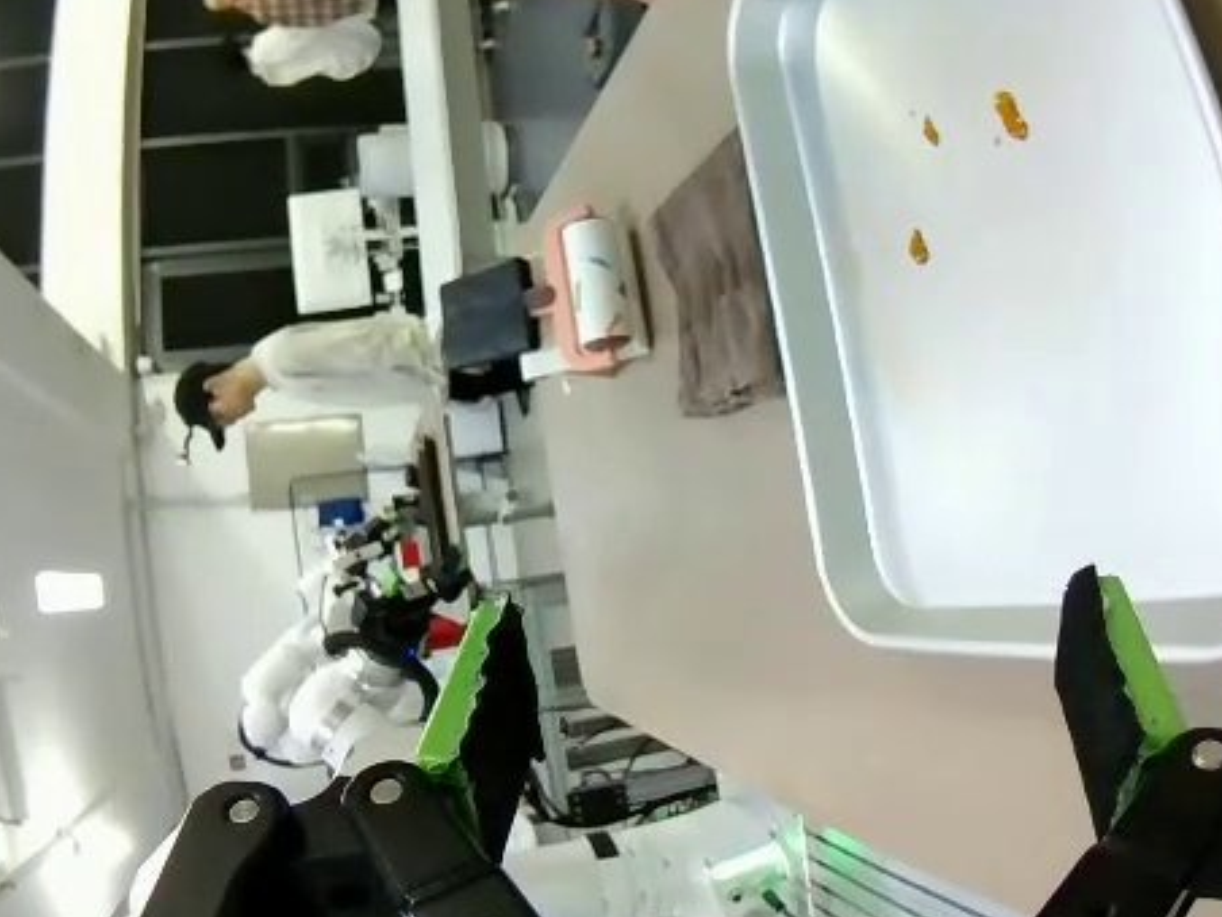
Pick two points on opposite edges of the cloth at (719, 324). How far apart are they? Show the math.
Actual size ≈ 16.0 cm
Opposite edges: (693, 171), (735, 411)
Size in the image = √((735 - 693)² + (411 - 171)²) = 244 px
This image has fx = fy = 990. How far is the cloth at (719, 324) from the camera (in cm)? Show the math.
Depth = focal length · actual size / size in the image = 990 · 16.0 / 244 = 64.9 cm
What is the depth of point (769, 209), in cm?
51.6
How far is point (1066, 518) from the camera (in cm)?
33.7
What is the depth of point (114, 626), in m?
4.353
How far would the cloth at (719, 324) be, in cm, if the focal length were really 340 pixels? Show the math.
Depth = focal length · actual size / size in the image = 340 · 16.0 / 244 = 22.3 cm
